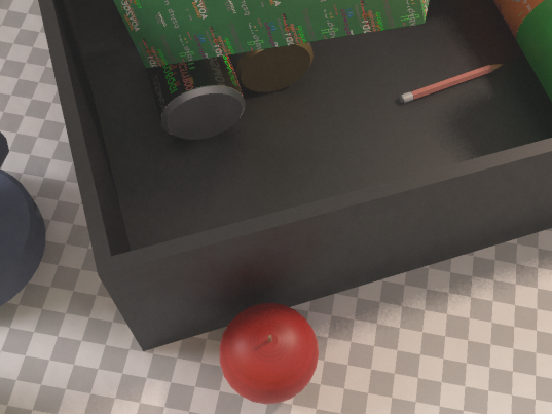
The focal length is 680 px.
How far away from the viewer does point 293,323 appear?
1.601ft

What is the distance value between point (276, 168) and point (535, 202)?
22.5 cm

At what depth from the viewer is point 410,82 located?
659 millimetres

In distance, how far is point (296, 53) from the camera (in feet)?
1.982

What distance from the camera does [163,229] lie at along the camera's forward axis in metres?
0.583

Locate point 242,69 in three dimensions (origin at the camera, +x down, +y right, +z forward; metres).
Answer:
(-0.121, -0.029, 0.601)

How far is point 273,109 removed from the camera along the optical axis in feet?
2.100

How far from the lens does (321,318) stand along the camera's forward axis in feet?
1.818

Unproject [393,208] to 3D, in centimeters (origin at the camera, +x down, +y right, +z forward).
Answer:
(0.1, 7.6, 43.4)

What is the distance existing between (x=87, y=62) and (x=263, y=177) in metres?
0.207

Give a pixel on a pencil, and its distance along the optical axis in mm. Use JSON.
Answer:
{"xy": [447, 83], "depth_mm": 650}

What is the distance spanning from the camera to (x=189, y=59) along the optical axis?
1.723 ft

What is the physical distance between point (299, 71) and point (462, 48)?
0.178m

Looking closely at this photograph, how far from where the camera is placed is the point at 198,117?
588 mm
